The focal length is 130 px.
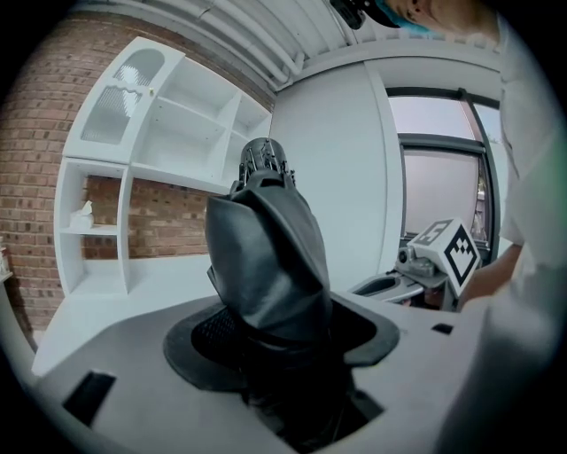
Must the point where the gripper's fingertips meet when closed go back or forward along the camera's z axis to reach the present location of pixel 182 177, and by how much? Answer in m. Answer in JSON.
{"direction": "forward", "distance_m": 0.411}

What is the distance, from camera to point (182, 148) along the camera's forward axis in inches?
25.13

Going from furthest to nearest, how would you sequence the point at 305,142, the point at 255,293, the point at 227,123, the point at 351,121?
1. the point at 305,142
2. the point at 351,121
3. the point at 227,123
4. the point at 255,293

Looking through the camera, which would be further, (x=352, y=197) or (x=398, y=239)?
(x=352, y=197)

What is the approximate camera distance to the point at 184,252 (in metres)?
0.794

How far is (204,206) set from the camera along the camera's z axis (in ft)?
2.899

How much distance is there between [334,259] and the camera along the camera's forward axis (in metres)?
0.864

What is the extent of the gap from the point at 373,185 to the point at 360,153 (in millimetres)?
254

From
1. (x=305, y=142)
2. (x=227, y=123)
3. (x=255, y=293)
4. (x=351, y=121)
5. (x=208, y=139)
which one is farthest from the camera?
(x=305, y=142)

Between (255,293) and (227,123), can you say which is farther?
(227,123)

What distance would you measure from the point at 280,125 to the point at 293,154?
1.518ft

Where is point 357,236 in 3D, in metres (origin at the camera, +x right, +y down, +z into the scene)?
(0.484, 0.065, 0.792)

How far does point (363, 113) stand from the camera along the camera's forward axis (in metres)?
0.757

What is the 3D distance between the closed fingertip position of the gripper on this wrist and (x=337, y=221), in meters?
0.853

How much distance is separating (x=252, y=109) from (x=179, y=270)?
1.200m

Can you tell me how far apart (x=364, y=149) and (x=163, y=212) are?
138.7 centimetres

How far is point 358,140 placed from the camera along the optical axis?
0.793 metres

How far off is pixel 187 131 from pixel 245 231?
3.150 ft

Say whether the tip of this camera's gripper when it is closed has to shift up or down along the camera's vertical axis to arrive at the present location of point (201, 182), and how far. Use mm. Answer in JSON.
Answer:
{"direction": "up", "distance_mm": 275}

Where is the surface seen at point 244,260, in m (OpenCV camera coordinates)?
(-0.021, 0.019, 0.072)

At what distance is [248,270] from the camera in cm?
7.2

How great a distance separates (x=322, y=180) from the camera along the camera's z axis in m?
0.950

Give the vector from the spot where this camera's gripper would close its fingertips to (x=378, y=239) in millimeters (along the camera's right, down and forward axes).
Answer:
(584, 30, 605)

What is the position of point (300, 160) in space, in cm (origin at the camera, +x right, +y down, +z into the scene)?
(15.9, -56.1, 105.9)

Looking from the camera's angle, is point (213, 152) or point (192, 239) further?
point (192, 239)

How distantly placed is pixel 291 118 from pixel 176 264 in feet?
5.225

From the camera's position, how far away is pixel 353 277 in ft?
2.568
